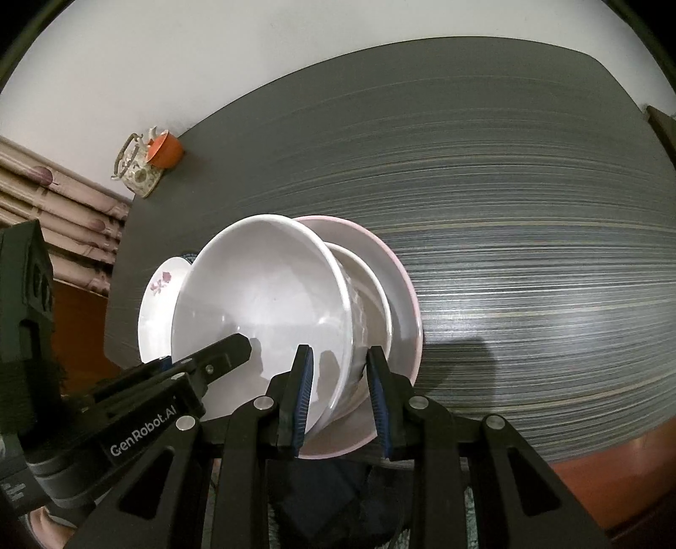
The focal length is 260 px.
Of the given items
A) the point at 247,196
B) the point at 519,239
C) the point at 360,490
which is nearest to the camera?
the point at 519,239

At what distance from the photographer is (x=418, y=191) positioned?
8.04 inches

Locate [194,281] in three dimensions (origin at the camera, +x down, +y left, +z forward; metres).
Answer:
(-0.002, 0.080, 0.132)

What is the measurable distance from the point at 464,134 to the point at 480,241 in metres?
0.11

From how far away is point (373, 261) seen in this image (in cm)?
15.0

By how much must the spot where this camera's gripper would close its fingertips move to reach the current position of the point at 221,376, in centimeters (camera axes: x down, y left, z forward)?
(1.7, 6.8, 0.6)

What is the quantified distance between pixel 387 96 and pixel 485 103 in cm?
11.4

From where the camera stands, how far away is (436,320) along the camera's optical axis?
17.4 centimetres

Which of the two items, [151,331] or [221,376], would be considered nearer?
[221,376]

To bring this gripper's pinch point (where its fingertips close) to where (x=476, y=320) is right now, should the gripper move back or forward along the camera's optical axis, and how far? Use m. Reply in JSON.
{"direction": "forward", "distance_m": 0.034}

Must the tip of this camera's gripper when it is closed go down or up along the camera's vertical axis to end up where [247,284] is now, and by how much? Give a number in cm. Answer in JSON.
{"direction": "up", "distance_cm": 3.7}

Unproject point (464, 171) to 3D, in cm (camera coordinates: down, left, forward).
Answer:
(-9.8, -11.0, 19.0)

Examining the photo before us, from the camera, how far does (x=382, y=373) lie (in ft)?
0.30

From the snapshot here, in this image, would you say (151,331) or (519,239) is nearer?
(519,239)

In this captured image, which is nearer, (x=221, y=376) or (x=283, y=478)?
(x=221, y=376)

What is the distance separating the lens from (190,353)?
0.13 m

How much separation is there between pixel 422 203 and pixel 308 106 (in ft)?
0.74

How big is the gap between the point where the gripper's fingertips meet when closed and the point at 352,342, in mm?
42

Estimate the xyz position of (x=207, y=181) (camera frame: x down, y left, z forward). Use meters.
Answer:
(-0.160, 0.198, 0.347)

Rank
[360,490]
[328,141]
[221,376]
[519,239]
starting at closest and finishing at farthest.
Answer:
[221,376] → [519,239] → [360,490] → [328,141]

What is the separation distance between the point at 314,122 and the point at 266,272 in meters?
0.24

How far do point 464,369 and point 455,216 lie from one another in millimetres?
117

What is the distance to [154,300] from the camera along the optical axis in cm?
28.2

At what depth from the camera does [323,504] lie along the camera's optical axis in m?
0.18

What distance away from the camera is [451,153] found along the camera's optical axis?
19.8 centimetres

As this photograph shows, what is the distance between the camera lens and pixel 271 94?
1.135 ft

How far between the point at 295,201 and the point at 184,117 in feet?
1.49
